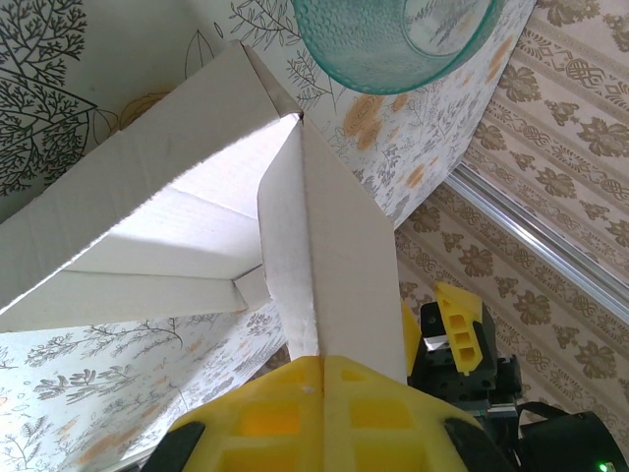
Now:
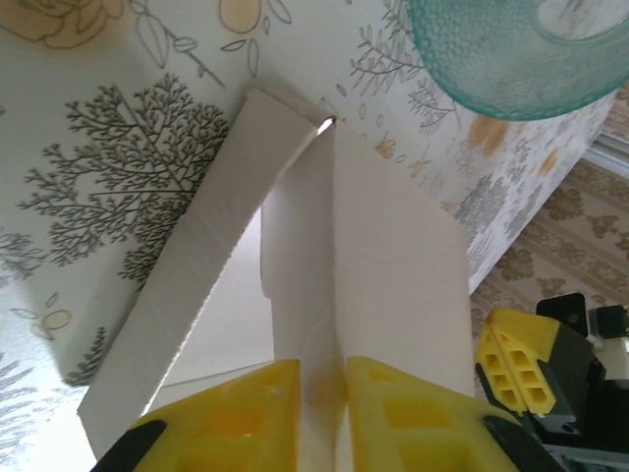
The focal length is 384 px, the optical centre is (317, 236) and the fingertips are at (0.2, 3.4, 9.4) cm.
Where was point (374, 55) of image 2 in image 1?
[255, 7]
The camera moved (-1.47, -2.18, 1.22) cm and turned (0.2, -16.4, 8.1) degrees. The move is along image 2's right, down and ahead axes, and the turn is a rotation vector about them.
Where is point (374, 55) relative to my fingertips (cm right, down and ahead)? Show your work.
Same point in image 1: (255, 7)
Lens distortion: small
Without the rotation = (255, 7) rotated by (-0.2, 16.4, -8.1) degrees = (334, 16)
Parallax in x = 334 - 374 = -40 px
Pixels from centre = 334 - 317 = 17 px
Depth = (focal length * move right - pixels from centre * move ahead) / parallax = (384 * (-1.47) - 17 * 1.22) / (-40) = (-564.48 - 20.74) / (-40) = -585.22 / (-40) = 14.6 cm
Right of the camera = (x - centre x) * depth / focal length = (374 - 317) * 14.6 / 384 = 2.2 cm
Down from the camera = (y - centre y) * depth / focal length = (55 - 236) * 14.6 / 384 = -6.9 cm
Offset = (right, down, depth) - fingertips = (2.2, -6.9, 14.6) - (0.2, 3.4, 9.4) = (2.0, -10.3, 5.2) cm
Between the fingers? no
